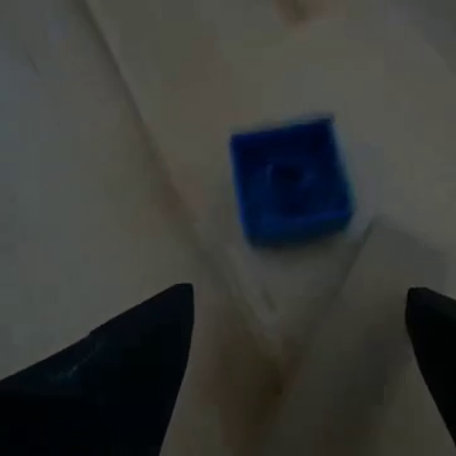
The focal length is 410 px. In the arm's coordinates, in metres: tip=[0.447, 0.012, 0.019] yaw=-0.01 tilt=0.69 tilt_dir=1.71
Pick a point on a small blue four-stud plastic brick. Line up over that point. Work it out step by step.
Small blue four-stud plastic brick: pixel (291, 188)
Where the gripper would land: (307, 312)
Offset right in the image ≈ -0.003 m
Offset up in the image ≈ 0.035 m
Image right, in the arm's axes = (cos(yaw), sin(yaw)) = (cos(-0.01), sin(-0.01)) = (1.000, -0.010)
Image up, in the arm's axes = (-sin(yaw), cos(yaw)) = (0.010, 1.000)
Move = offset right · image right + offset up · image up = -0.003 · (1.000, -0.010) + 0.035 · (0.010, 1.000) = (-0.003, 0.035) m
Target = tip + move = (0.447, 0.012) + (-0.003, 0.035) = (0.444, 0.047) m
Length of the move = √((-0.003)² + 0.035²) = 0.035 m
Lined up before the move (within 0.02 m)? 0.035 ≥ 0.02, so no
